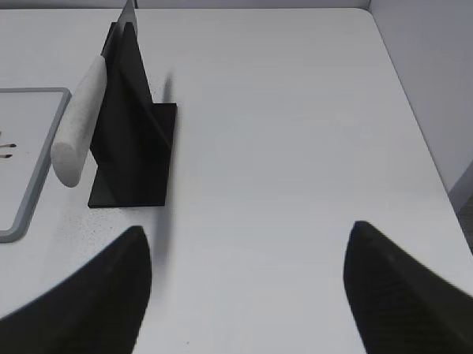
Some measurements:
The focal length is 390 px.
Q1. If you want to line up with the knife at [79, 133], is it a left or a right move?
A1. Left.

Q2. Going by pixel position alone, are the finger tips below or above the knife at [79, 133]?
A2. Below.

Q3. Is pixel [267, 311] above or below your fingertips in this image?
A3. Below.

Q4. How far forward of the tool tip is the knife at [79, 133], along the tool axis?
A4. 15.9 cm.

